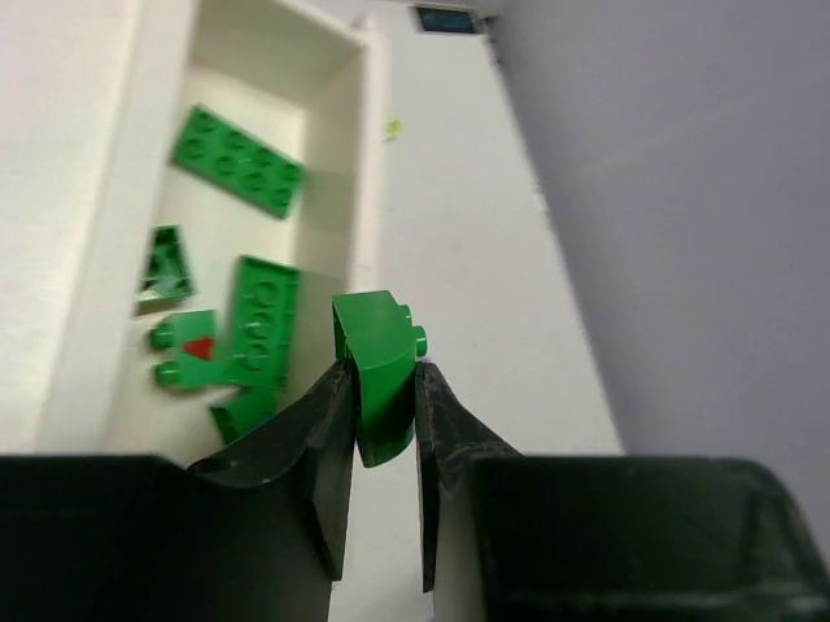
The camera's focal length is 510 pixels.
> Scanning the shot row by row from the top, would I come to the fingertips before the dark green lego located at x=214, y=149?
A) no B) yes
A)
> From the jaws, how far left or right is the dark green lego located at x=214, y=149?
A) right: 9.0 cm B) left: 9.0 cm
B)
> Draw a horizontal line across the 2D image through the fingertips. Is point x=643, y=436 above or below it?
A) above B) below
B)
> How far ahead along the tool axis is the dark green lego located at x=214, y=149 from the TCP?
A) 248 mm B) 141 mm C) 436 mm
B)
